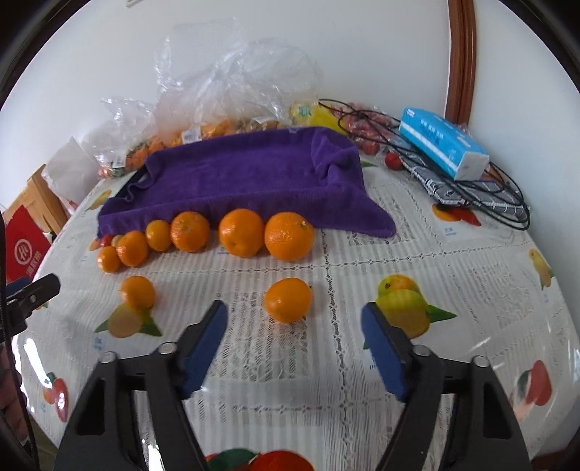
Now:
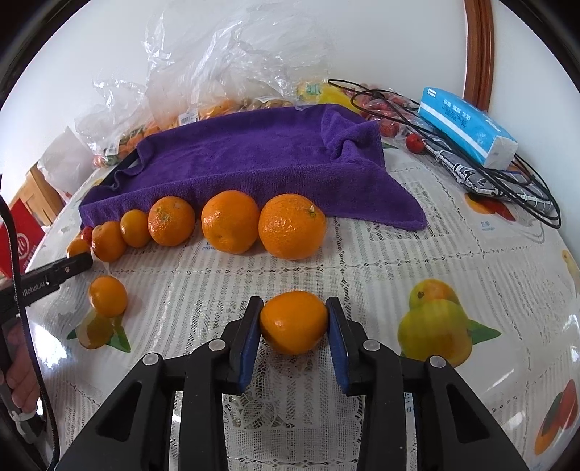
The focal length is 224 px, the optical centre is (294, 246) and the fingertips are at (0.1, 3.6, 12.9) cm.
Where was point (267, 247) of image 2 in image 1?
[271, 252]
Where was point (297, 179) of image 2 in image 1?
[292, 199]
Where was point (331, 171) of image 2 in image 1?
[318, 193]
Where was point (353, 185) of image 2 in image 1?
[335, 203]
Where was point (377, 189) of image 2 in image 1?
[355, 205]
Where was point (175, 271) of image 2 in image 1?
[196, 271]
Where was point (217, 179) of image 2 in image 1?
[229, 199]
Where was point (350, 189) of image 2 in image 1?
[333, 206]
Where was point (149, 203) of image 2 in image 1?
[170, 216]
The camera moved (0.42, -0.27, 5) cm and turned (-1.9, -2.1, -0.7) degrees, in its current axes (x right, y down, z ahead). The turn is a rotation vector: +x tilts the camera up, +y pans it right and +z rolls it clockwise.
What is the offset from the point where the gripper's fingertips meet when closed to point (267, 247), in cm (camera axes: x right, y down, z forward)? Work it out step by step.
Match in image 1: (271, 252)
Lens distortion: small
Without the rotation = (271, 252) rotated by (1.9, 2.1, 0.7) degrees = (279, 244)
Shift in x = 279 - 267 = 12 px
Pixels from centre = 279 - 294 = -15 px
Depth = (focal length · move right - pixels from centre · move ahead) / shift = (224 · 0.42 - (-15) · 5) / 12 = (94.08 - (-75)) / 12 = 169.08 / 12 = 14.1 cm
Right of the camera = (x - centre x) · depth / focal length = (267 - 294) · 14.1 / 224 = -1.7 cm
Down from the camera = (y - centre y) · depth / focal length = (247 - 246) · 14.1 / 224 = 0.1 cm
Offset = (right, down, depth) - fingertips = (-1.7, 0.1, 14.1) - (0.1, 3.6, 12.9) = (-1.8, -3.5, 1.2) cm
Is that point where the fingertips would close? no
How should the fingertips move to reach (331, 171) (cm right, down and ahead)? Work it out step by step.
Match in image 1: (318, 193)
Lens distortion: too large to triangulate
Estimated depth ≈ 15.5 cm
Right of the camera ≈ 2.7 cm
Down from the camera ≈ -5.5 cm
Offset = (right, down, depth) - fingertips = (2.7, -5.5, 15.5) - (0.1, 3.6, 12.9) = (2.6, -9.1, 2.6) cm
Is that point where the fingertips would close? no
